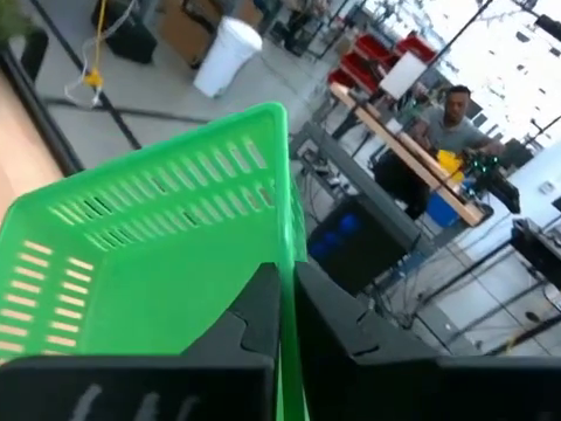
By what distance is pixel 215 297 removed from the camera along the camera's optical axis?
0.547ft

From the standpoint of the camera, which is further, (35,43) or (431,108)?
(431,108)

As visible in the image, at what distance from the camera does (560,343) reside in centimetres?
286.7

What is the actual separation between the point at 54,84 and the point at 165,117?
0.697m

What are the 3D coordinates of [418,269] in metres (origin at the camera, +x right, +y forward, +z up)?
(0.908, 2.583, -0.391)

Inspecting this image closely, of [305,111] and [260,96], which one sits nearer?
[260,96]

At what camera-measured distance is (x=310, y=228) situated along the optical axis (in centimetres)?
256.5

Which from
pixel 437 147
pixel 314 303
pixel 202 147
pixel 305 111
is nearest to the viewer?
pixel 314 303

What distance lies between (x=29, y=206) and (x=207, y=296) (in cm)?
10.1

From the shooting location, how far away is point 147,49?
2734 mm

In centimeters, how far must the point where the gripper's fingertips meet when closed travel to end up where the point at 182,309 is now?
8.1

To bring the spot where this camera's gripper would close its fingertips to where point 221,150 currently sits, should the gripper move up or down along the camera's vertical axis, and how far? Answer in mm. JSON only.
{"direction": "up", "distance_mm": 45}

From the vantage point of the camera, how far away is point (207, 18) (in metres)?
3.310

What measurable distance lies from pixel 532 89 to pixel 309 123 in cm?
213.0

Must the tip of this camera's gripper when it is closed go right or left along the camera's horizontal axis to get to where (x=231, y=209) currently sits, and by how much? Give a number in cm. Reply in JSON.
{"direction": "left", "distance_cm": 2.4}

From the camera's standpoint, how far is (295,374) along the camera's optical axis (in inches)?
3.46

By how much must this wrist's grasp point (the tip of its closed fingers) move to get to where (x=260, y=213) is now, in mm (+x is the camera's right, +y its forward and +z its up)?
(-10, 68, 18)

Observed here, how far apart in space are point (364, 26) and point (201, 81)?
2212 mm

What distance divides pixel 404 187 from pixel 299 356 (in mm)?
2585

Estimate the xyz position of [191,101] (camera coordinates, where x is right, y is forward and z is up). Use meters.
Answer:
(-0.698, 2.875, 0.847)

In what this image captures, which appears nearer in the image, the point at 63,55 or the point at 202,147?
the point at 202,147

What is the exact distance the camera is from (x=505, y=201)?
6.944 feet

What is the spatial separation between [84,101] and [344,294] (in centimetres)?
226.3

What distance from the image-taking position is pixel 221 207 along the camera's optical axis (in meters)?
0.180

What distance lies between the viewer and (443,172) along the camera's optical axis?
216.0 cm

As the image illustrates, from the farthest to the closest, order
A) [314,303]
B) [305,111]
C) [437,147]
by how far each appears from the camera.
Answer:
[305,111] → [437,147] → [314,303]

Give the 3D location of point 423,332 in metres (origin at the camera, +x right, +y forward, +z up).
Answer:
(0.842, 2.312, -0.726)
